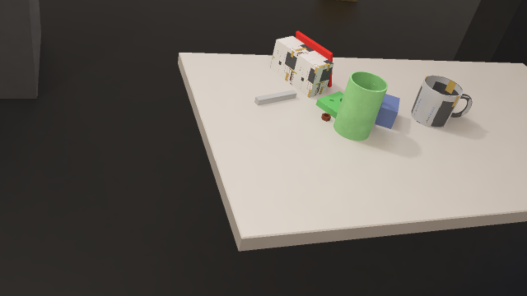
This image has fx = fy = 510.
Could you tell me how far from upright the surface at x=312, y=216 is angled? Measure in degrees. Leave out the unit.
90

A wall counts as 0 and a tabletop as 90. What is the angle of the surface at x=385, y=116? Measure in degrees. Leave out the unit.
0

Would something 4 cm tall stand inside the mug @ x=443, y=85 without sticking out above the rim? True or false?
true

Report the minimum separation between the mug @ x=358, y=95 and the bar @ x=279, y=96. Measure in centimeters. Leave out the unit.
10

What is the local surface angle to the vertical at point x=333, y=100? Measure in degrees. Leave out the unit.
89

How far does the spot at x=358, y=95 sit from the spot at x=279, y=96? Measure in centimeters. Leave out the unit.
17

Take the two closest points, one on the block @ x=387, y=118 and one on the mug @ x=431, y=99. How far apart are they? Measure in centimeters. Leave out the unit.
4

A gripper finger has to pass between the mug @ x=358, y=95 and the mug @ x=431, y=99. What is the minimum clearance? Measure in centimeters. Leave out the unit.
10

